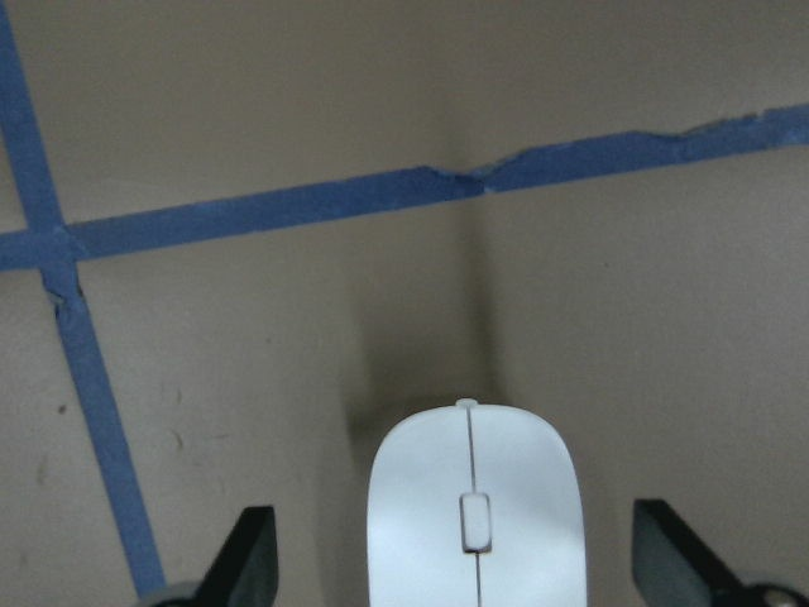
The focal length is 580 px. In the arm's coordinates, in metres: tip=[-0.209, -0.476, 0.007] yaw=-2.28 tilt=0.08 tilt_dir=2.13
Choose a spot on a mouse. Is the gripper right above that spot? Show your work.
Mouse: pixel (475, 524)
Spot straight below the gripper: (451, 519)
Error right in the picture: about 0.005 m
Error up in the picture: about 0.003 m
Picture right, in the arm's axes = (cos(yaw), sin(yaw)) = (cos(-2.28), sin(-2.28)) = (-0.651, -0.759)
Picture up, in the arm's axes = (-sin(yaw), cos(yaw)) = (0.759, -0.651)
Move = error right * picture right + error up * picture up = 0.005 * (-0.651, -0.759) + 0.003 * (0.759, -0.651) = (-0.001, -0.006) m
Target = tip + move = (-0.209, -0.476) + (-0.001, -0.006) = (-0.210, -0.482) m
Length of the move = sqrt((-0.001)^2 + (-0.006)^2) = 0.006 m
Lined up (within 0.02 m)? 0.006 < 0.02, so yes
